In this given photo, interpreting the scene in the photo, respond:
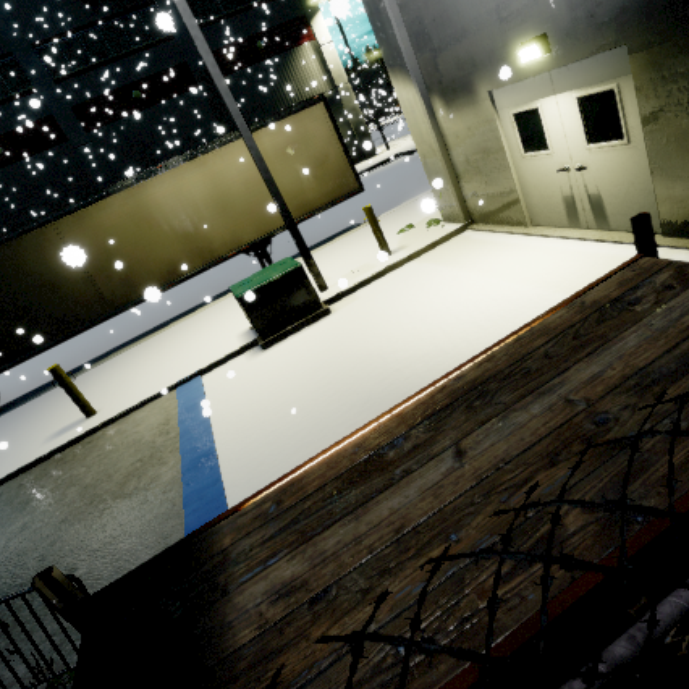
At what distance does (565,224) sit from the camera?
8619mm

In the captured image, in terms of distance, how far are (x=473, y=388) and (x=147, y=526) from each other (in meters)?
5.55

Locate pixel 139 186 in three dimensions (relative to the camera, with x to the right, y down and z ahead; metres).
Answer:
(-5.12, -3.98, 13.81)

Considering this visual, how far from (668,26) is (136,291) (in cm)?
1291

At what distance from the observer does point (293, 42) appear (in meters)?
33.5

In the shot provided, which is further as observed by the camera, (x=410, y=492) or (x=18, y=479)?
(x=18, y=479)

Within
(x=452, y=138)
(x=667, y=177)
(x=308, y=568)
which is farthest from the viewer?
(x=452, y=138)

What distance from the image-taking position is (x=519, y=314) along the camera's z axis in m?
6.73

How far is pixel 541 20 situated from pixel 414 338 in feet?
15.4

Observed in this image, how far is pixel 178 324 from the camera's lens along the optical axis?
14776 mm

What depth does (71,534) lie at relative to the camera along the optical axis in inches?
272

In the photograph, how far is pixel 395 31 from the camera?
391 inches

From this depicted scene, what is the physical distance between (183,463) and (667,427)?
22.6 ft

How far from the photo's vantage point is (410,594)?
1.18 meters

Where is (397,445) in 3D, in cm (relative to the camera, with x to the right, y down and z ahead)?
(18, 34, 172)

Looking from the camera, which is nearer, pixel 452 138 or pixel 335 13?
pixel 335 13

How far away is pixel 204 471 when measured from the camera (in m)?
6.80

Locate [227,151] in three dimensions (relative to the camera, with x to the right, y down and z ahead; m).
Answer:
(-3.04, -5.10, 14.18)

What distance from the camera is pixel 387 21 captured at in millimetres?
10012

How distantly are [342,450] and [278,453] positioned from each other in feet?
15.4

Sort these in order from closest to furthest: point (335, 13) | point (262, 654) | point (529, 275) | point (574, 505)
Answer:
point (574, 505), point (262, 654), point (335, 13), point (529, 275)

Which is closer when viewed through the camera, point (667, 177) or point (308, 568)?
point (308, 568)

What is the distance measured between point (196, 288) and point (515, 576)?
67.0ft
